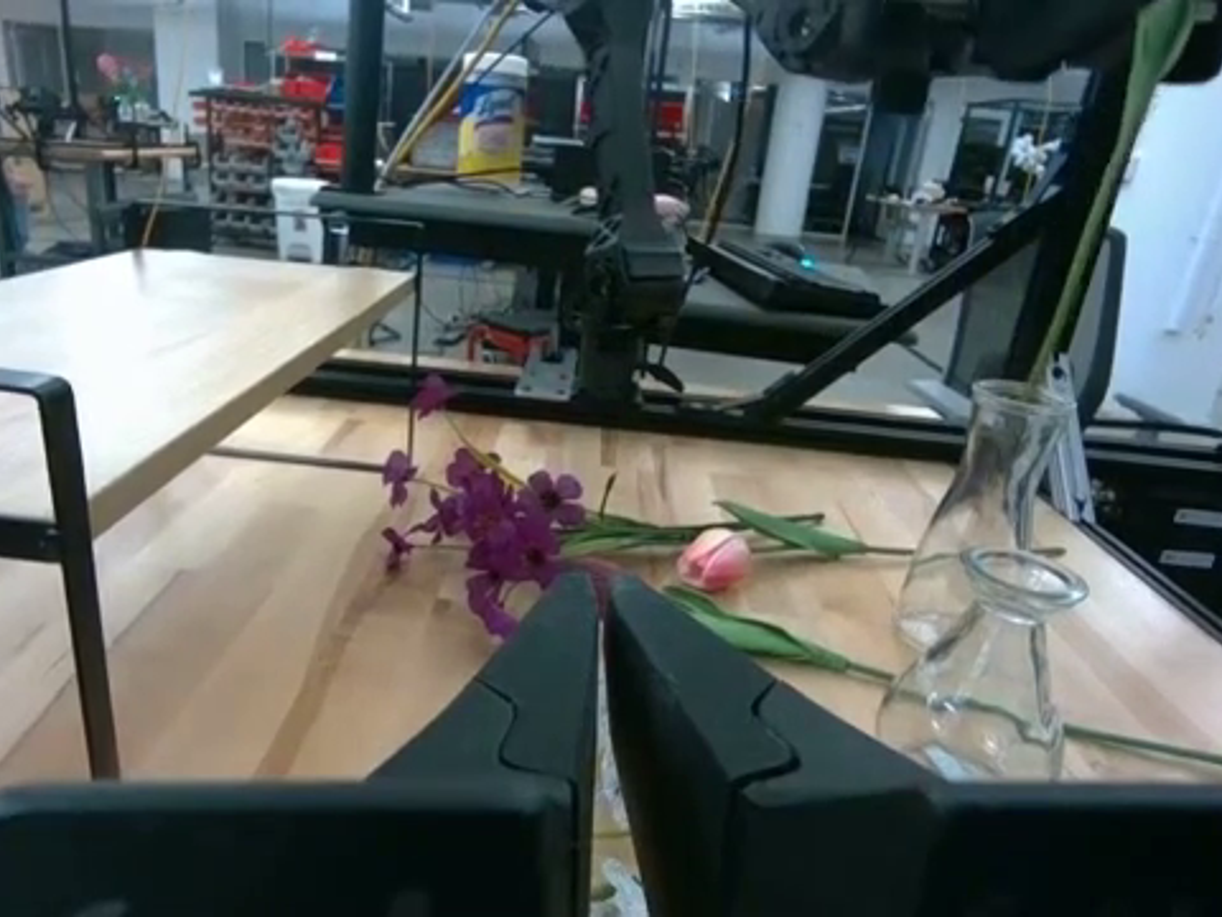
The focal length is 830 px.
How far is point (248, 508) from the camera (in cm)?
54.0
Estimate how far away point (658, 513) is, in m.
0.59
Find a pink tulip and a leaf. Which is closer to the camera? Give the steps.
Pink tulip: at (714, 561), depth ≈ 47.7 cm
Leaf: at (782, 531), depth ≈ 54.4 cm
Comparison: 47.7 < 54.4
Closer: pink tulip
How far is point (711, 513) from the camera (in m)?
0.59
